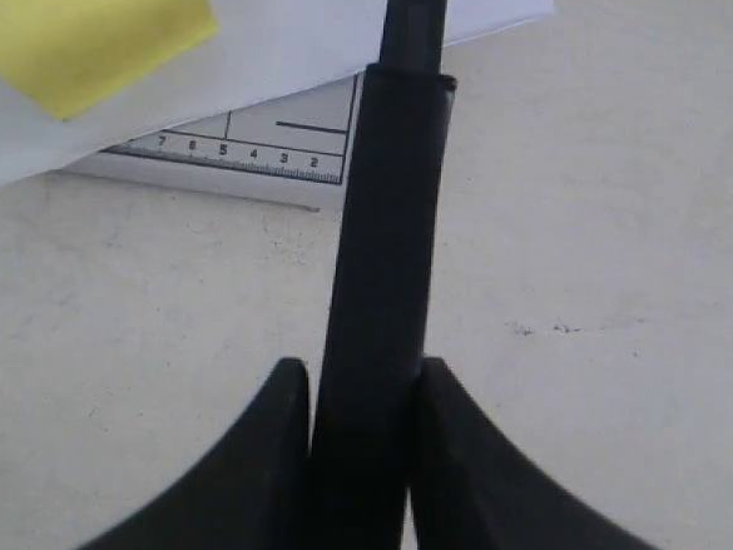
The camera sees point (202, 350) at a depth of 22 cm.
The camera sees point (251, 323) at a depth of 22 cm.
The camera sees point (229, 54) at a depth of 19 cm.
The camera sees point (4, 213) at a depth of 23 cm.
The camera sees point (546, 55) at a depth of 24 cm.
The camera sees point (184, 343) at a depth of 22 cm.
